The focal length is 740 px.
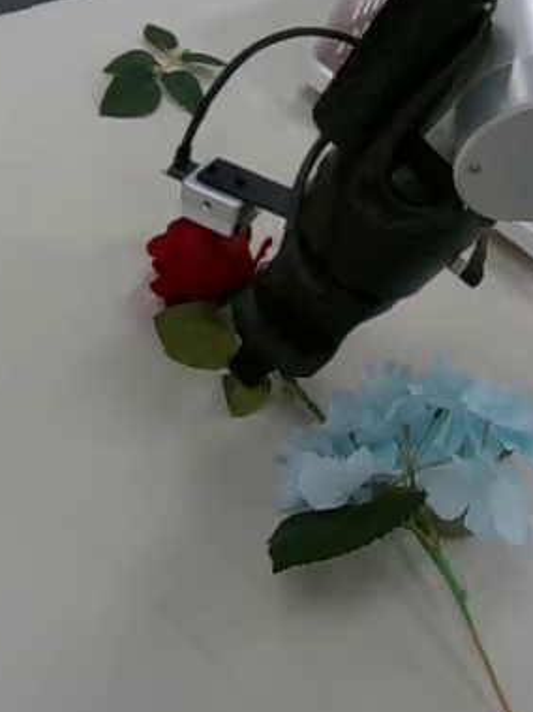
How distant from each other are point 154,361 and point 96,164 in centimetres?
18.4

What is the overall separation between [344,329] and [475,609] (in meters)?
0.199

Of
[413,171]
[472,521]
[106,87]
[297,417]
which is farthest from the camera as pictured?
[106,87]

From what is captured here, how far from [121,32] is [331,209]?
0.416 meters

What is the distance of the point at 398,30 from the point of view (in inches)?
12.34

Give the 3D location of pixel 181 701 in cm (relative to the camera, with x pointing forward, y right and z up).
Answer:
(36.5, -4.3, -17.2)

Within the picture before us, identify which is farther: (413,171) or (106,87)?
(106,87)

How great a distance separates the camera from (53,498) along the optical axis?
1.305 ft

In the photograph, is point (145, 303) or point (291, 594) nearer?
point (291, 594)

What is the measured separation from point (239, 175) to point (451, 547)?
276 mm

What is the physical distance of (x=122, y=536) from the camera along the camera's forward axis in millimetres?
402

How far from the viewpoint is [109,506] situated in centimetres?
40.8

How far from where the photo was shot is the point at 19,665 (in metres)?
0.344

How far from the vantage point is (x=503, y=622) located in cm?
47.1

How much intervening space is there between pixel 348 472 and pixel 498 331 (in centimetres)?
29.6

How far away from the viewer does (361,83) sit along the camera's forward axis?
0.332m

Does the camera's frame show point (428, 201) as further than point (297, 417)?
No

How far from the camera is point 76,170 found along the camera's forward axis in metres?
0.551

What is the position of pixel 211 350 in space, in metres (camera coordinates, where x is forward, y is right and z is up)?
(0.482, -0.036, 0.004)

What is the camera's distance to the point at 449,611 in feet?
1.508

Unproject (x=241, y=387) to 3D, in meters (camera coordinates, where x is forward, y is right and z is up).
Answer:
(0.481, -0.017, -0.021)

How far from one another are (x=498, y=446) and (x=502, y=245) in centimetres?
35.8

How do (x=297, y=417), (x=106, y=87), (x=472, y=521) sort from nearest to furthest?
(x=472, y=521) < (x=297, y=417) < (x=106, y=87)
